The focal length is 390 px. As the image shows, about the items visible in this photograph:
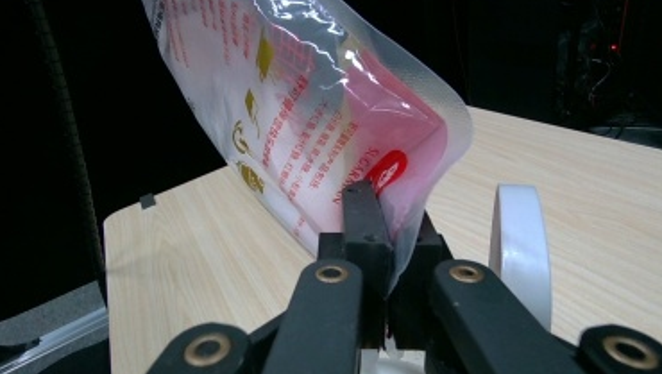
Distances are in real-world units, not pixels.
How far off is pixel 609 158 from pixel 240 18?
1.559 ft

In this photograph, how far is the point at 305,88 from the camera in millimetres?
123

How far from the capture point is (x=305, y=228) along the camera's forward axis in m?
0.161

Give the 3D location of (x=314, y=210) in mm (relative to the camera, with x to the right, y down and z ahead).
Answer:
(-6, 9, 151)

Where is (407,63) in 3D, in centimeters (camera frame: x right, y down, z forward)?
(1.9, -3.1, 9.6)

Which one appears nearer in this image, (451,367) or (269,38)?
(451,367)

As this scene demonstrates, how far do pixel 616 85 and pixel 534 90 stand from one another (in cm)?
54.6

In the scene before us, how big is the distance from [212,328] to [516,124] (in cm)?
59.9

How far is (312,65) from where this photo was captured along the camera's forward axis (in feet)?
0.383

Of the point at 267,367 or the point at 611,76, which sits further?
the point at 611,76

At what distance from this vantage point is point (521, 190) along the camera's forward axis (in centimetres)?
12.9

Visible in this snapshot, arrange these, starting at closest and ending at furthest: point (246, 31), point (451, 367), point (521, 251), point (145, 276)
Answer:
point (451, 367) < point (521, 251) < point (246, 31) < point (145, 276)

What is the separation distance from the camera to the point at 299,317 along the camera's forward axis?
0.061 m

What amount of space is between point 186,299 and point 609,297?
0.371m

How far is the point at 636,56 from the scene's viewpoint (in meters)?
1.628

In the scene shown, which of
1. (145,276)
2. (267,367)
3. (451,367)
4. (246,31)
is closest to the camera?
(267,367)

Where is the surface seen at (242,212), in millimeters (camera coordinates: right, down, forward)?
(-118, 33, 521)

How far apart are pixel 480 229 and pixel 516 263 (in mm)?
299

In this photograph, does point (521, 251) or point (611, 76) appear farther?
point (611, 76)

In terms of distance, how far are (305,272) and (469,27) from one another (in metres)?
1.618

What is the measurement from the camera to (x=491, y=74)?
4.996 feet

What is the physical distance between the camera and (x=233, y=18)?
0.132 meters

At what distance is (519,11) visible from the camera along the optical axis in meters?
1.375
